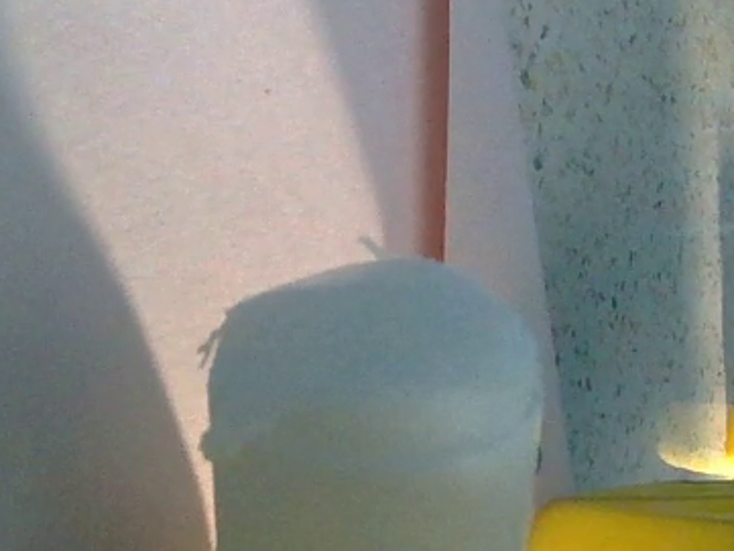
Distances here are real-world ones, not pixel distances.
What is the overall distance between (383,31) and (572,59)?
7.1 cm

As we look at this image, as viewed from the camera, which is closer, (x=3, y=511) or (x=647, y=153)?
(x=3, y=511)

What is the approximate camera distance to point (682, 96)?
24.2cm

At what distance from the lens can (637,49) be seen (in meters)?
0.214

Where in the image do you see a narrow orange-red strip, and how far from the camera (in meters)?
(434,51), 0.138 meters

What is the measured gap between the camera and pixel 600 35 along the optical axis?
19.4 cm

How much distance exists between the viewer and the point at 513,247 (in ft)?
0.517

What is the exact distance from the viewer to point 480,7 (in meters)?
0.150

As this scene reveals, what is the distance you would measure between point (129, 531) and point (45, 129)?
0.045 meters

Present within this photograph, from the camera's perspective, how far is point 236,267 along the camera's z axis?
0.333ft

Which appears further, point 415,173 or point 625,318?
point 625,318

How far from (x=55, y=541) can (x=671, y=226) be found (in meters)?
0.200

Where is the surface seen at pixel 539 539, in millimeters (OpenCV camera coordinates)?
(28, 44, 129)

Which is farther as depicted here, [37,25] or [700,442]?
[700,442]

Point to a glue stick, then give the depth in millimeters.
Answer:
[373, 438], 46 millimeters

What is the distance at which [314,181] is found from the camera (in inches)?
4.46

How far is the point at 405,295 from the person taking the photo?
5.3cm

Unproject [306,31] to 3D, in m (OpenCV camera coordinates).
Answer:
(-0.009, -0.034, 0.112)

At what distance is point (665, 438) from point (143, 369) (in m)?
0.183
